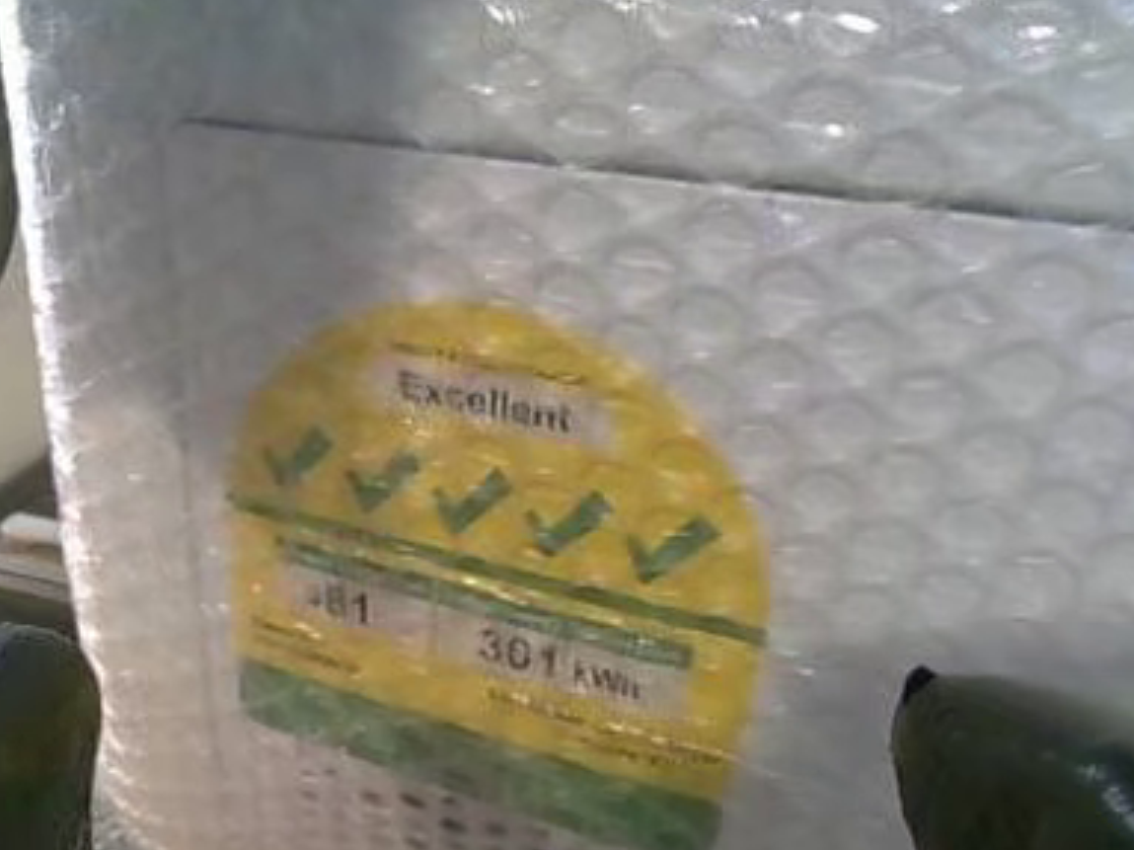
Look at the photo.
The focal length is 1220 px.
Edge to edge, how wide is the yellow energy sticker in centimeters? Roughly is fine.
8 cm
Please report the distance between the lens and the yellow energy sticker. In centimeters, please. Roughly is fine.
17 cm
